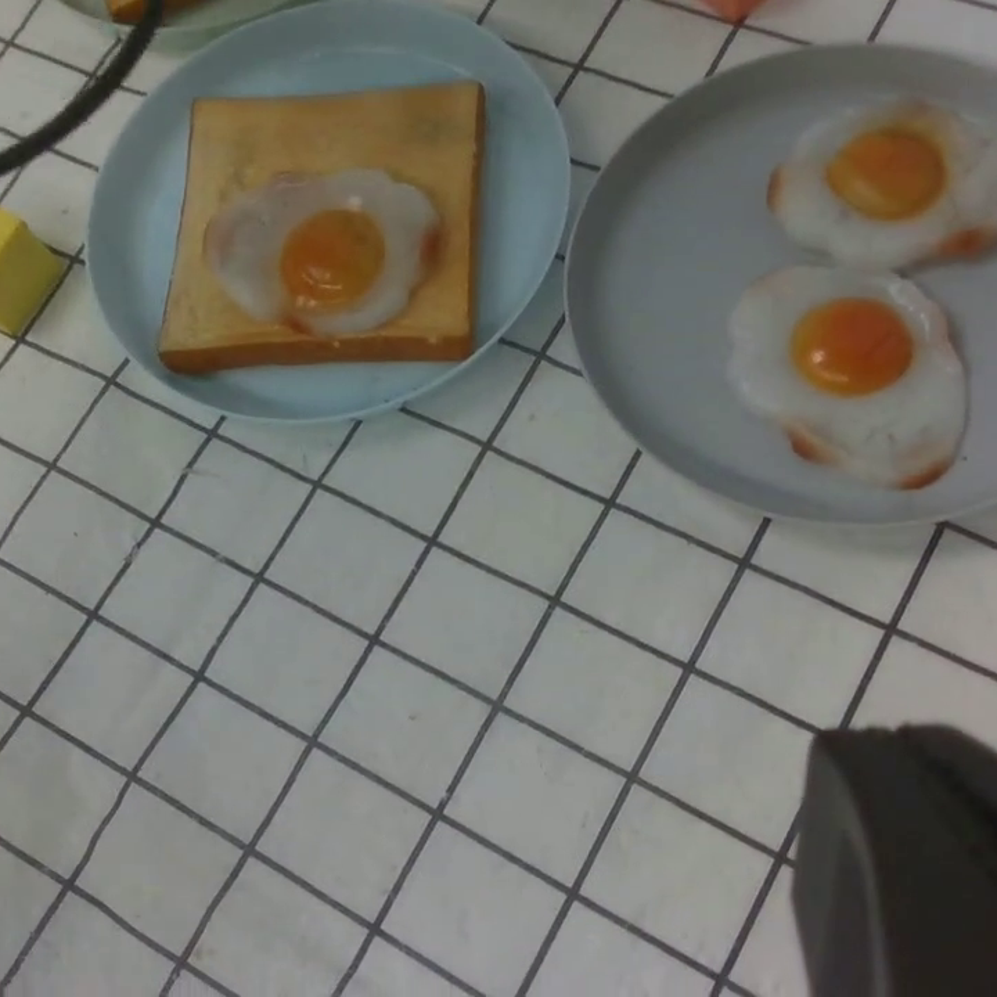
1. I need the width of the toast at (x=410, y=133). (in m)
0.115 meters
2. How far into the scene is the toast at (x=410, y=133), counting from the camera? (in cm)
47.7 centimeters
